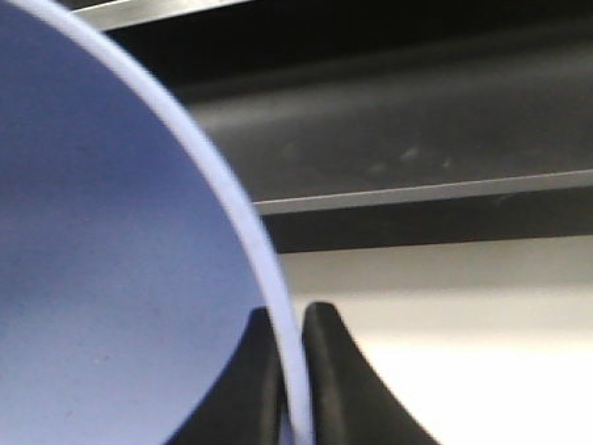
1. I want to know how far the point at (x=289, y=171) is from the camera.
Looks like 338 millimetres.
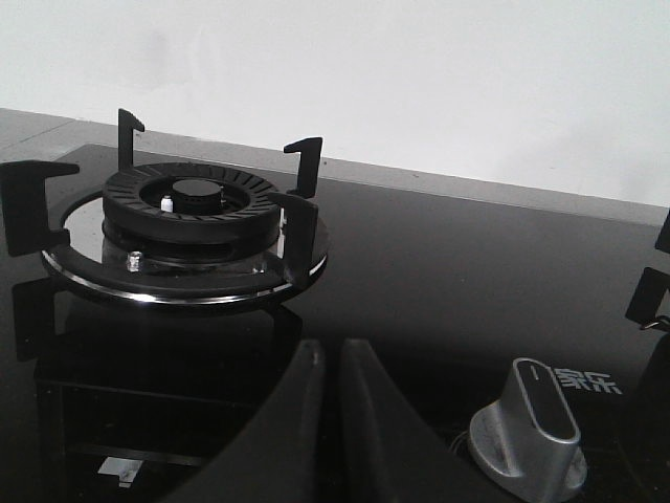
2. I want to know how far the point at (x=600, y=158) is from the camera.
Looks like 589 millimetres.
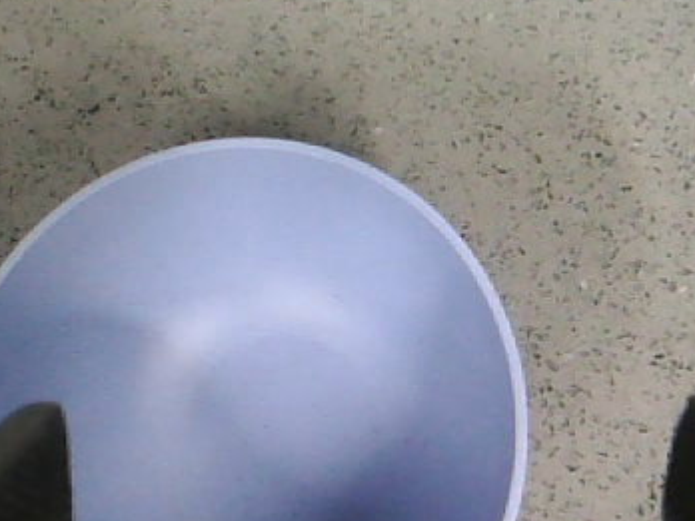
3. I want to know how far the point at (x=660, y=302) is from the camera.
Looks like 315 millimetres.
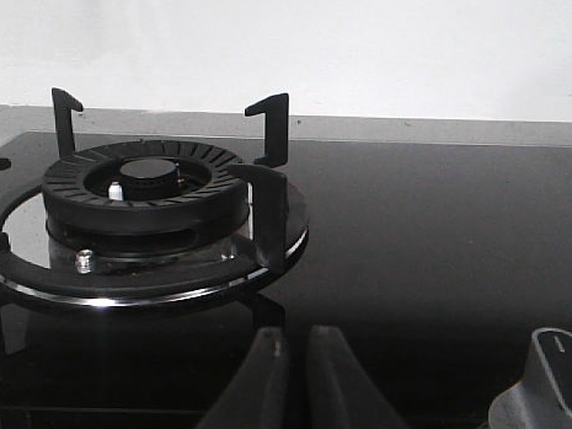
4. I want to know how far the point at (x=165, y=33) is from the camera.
Looks like 567 millimetres.
